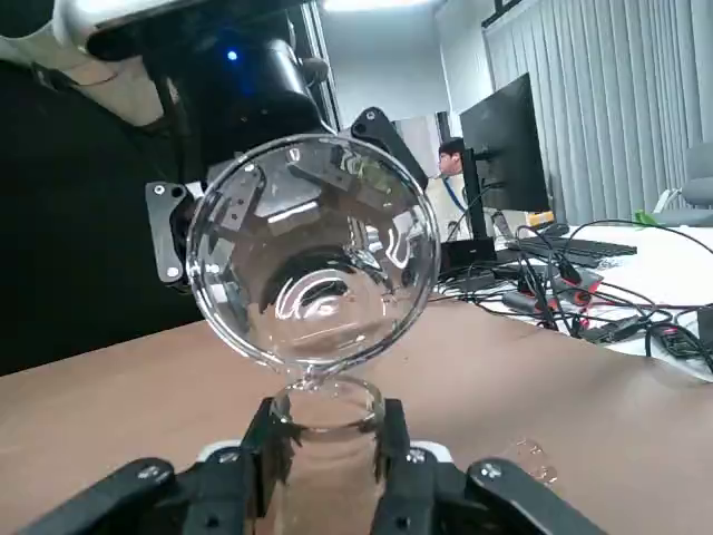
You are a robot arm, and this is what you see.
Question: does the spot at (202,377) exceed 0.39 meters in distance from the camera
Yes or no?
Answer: Yes.

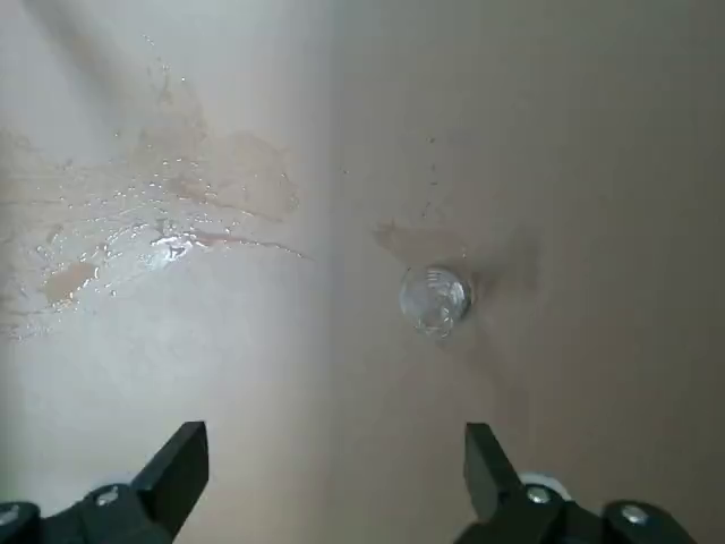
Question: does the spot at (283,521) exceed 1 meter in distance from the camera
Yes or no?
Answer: No.

